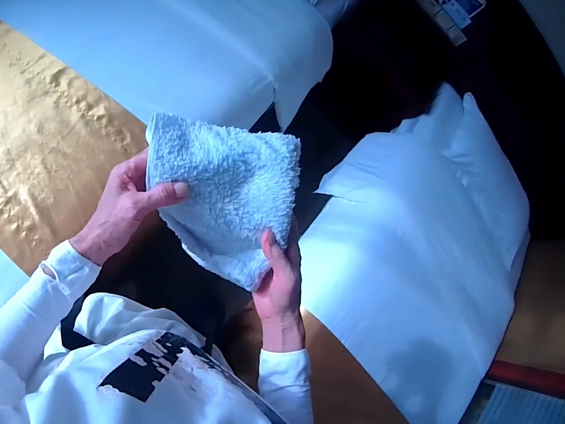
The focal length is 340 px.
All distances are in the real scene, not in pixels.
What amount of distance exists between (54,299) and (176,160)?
7.47 inches

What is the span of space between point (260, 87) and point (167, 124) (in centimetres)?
74.4

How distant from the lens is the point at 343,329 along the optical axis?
0.961 metres

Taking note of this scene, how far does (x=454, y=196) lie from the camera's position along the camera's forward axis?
1324 millimetres

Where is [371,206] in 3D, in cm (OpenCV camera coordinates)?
(31.9, -2.6, 116.5)

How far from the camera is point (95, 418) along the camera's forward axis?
0.140 metres

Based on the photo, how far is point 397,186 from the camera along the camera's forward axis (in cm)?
121.2

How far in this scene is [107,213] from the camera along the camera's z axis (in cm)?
29.1

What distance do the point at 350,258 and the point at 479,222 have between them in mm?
796

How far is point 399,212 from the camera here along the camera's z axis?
46.07 inches

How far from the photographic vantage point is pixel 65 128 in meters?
0.714

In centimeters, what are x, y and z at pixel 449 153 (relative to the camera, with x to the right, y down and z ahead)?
(73.9, -26.6, 132.0)

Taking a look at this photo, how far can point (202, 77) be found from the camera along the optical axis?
0.925 metres

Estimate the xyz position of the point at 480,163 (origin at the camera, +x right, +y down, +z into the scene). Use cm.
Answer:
(97.1, -25.5, 140.7)

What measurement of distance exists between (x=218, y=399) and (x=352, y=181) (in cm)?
107.5

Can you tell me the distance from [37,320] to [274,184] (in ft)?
0.935

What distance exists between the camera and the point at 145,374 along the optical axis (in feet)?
0.691

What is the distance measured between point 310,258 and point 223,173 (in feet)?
2.478
